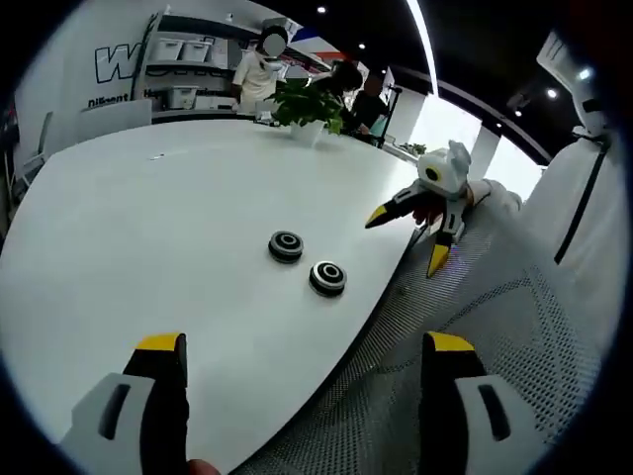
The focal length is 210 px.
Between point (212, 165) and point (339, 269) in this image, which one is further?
point (212, 165)

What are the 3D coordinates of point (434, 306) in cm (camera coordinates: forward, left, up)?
(21.1, -14.6, -7.7)

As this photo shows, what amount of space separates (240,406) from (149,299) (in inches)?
5.23

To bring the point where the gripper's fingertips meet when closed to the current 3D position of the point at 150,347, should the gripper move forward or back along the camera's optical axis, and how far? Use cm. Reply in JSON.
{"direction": "back", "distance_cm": 4.6}

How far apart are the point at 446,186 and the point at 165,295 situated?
38.1 centimetres

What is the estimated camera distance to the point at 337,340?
189 mm

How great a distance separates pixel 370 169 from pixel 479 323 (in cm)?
79.4

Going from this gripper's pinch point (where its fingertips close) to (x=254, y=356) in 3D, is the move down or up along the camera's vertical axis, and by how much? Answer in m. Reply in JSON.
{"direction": "down", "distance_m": 0.039}

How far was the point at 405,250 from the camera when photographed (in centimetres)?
37.2

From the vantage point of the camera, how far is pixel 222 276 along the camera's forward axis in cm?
21.0

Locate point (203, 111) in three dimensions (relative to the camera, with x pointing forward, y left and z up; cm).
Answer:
(179.2, 123.8, 147.3)

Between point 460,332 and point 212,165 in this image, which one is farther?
point 212,165

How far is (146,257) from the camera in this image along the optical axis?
0.623 feet

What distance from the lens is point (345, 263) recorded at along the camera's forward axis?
0.942ft

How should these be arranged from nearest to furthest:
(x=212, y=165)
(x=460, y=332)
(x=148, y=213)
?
(x=460, y=332) < (x=148, y=213) < (x=212, y=165)

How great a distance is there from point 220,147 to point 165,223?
420 millimetres

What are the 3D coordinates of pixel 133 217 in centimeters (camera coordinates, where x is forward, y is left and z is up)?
(22.8, 27.1, 3.7)

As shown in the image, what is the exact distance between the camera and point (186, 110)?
64.35 inches

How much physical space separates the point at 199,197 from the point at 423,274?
1.277ft

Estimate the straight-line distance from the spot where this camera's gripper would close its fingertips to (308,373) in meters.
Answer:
0.068

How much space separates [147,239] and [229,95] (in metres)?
3.152

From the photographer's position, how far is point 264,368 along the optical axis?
148mm

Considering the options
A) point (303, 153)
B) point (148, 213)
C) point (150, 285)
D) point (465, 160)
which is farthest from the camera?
point (303, 153)

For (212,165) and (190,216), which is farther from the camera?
(212,165)

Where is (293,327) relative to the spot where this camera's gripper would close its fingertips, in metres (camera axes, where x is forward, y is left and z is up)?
(0.073, 0.022, -0.024)

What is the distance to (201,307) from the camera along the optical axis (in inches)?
6.83

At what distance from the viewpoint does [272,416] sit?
116 millimetres
